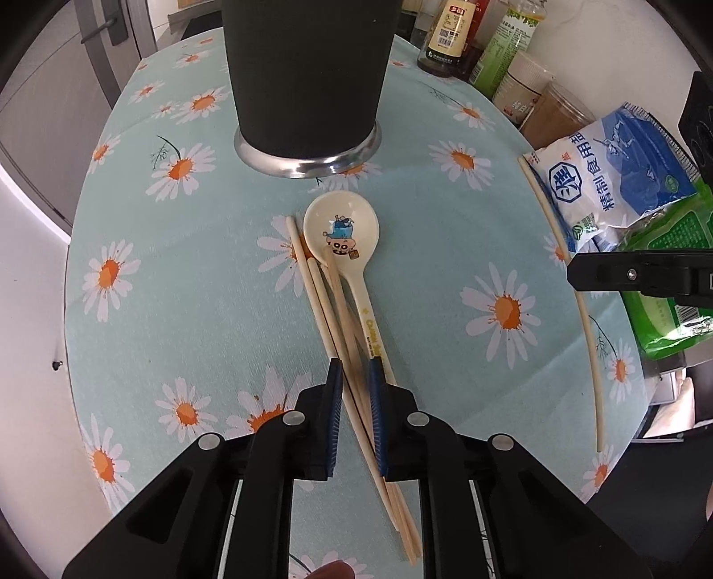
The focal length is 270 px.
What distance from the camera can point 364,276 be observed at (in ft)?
0.512

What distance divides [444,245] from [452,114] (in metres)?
0.172

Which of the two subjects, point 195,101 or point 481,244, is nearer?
point 481,244

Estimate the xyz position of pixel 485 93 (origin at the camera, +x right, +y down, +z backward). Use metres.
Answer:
(0.161, -0.258, -0.248)

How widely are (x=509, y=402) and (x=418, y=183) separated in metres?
0.161

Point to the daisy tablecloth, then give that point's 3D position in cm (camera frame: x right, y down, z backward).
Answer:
[178,290], at (-10.8, -0.5, -13.9)

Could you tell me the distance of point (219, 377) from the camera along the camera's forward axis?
0.420ft

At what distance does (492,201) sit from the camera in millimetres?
191

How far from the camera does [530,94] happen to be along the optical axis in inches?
7.60

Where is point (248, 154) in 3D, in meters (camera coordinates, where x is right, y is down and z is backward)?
(-0.080, -0.105, -0.171)

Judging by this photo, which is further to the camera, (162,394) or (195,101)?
(195,101)

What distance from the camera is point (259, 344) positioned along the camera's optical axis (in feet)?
0.448

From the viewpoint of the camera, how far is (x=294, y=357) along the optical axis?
0.137m

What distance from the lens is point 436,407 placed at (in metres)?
0.137

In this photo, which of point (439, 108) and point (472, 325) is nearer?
point (472, 325)

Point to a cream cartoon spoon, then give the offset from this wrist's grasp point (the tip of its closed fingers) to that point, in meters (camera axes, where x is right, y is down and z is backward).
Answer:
(340, 232), offset (-0.010, -0.074, -0.029)

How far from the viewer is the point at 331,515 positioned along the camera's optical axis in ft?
0.365

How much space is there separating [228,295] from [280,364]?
4.9cm

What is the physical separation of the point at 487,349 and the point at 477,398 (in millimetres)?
30
